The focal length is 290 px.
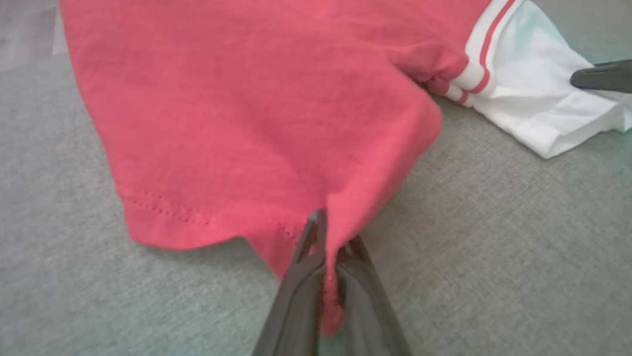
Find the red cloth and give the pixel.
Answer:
(245,104)

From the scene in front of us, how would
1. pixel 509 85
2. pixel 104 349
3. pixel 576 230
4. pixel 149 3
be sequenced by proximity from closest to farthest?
pixel 104 349
pixel 576 230
pixel 149 3
pixel 509 85

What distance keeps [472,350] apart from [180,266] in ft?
0.314

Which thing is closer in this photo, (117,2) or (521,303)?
(521,303)

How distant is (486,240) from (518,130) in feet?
0.215

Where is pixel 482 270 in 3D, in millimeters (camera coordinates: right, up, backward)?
(58, -32, -95)

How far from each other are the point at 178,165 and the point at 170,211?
1.9 centimetres

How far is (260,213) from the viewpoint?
0.346 ft

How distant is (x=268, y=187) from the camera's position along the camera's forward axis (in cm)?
11.2

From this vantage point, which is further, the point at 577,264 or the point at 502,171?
the point at 502,171

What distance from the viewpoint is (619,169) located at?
126 mm

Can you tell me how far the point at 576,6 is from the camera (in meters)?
0.275

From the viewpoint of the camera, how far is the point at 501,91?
0.492 feet

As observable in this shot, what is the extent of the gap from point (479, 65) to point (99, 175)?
0.187m

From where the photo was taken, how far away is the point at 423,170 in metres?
0.122

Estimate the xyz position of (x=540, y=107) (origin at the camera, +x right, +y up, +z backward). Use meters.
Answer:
(0.123, 0.039, -0.152)

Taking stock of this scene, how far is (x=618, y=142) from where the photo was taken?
0.451ft

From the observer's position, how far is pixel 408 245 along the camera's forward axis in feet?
0.330
